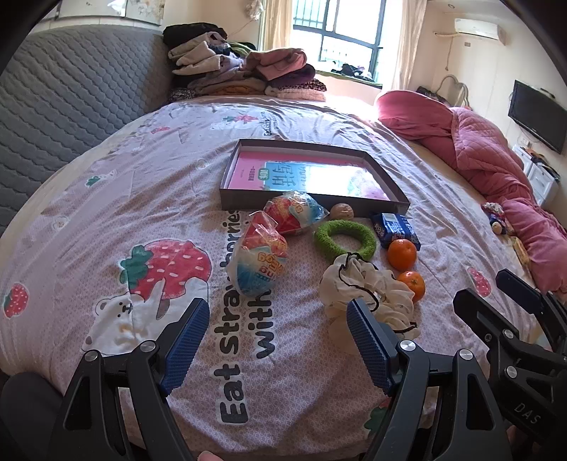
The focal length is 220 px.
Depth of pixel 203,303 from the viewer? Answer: approx. 0.110 metres
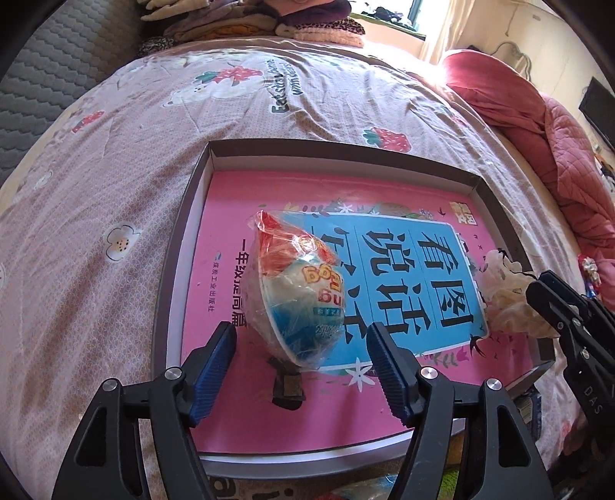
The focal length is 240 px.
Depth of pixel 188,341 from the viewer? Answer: approx. 0.121 metres
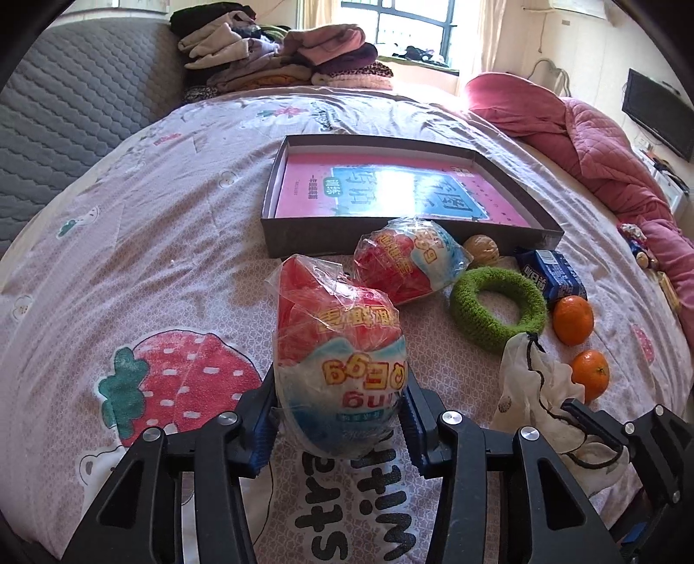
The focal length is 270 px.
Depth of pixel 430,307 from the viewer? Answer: approx. 0.165 metres
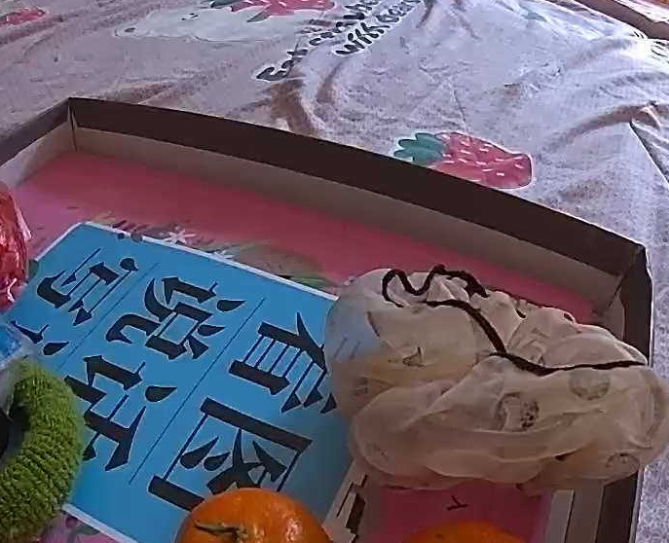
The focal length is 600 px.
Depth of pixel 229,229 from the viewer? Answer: approx. 0.252 metres
